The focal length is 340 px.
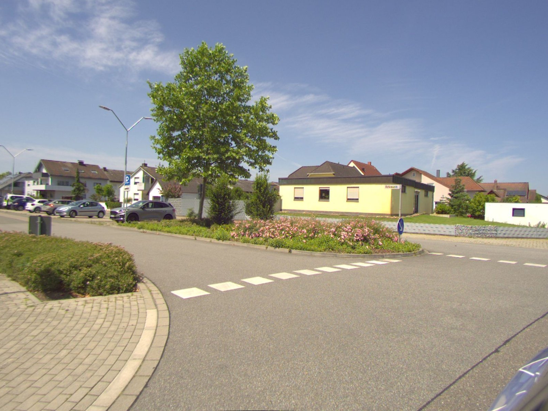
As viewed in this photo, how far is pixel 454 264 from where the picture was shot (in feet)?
31.8

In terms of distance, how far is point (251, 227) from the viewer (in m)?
13.9

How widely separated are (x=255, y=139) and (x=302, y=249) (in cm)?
1163

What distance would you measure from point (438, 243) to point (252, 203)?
8872 millimetres

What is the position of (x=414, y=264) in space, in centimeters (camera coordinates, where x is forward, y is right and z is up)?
(941, 378, -153)

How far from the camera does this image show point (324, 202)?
1320 inches

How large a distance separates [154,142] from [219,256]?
490 inches

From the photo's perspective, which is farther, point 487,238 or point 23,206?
point 23,206

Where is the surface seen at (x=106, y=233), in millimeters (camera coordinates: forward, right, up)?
(15198, -7676, -1210)

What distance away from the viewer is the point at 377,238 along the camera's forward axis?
12338mm

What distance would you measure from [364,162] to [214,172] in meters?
51.2

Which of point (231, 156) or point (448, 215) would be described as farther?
point (448, 215)

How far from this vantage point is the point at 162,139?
18.3 m

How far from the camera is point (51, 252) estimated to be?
21.0 feet

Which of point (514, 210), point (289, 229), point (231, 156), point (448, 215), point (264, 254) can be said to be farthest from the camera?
point (514, 210)

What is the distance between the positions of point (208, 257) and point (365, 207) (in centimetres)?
2400

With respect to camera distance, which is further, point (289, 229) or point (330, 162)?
point (330, 162)

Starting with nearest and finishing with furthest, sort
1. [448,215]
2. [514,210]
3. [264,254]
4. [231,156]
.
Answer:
[264,254] < [231,156] < [448,215] < [514,210]

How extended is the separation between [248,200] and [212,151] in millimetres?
3636

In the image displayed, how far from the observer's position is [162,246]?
11149 mm

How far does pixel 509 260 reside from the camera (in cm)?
1097

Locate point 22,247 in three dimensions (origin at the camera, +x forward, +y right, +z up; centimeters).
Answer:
(665, -510, -83)

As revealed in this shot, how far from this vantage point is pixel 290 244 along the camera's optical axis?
1151 cm
